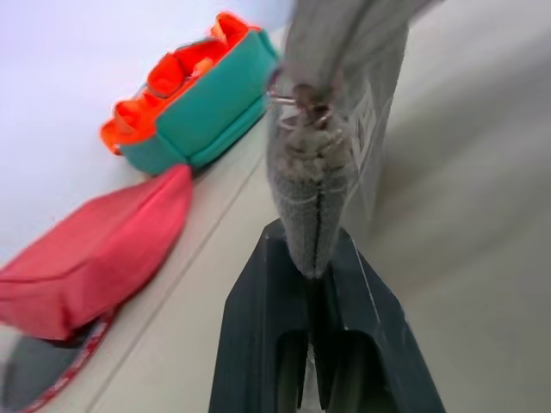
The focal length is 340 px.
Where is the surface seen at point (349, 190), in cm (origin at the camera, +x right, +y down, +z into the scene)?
(1.4, -0.3, 6.0)

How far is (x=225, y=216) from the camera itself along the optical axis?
0.310 meters

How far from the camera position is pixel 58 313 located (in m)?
0.284

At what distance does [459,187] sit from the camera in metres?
0.173

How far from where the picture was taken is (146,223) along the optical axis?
314mm

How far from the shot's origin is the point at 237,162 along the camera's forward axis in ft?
1.268

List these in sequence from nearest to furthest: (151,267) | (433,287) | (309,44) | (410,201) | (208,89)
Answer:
(309,44)
(433,287)
(410,201)
(151,267)
(208,89)

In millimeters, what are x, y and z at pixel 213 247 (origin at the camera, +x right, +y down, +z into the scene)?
(-49, 34, 285)

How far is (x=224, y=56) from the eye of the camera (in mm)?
434

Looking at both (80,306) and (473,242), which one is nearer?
(473,242)

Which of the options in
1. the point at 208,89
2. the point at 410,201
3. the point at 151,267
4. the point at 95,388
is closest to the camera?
the point at 410,201

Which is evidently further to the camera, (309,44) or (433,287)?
(433,287)

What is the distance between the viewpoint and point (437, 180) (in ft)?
0.606

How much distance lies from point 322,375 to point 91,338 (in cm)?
28.2

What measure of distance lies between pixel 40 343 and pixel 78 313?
0.307 feet

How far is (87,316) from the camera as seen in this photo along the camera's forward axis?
281 millimetres

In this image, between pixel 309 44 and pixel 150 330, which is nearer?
pixel 309 44

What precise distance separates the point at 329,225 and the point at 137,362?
230mm

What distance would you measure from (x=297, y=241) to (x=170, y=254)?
0.280 metres

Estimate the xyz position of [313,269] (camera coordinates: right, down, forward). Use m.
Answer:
(0.008, 0.012, 0.066)

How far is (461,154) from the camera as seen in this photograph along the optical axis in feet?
0.616

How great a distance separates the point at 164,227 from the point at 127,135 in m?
0.152

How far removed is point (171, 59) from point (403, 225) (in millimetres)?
393
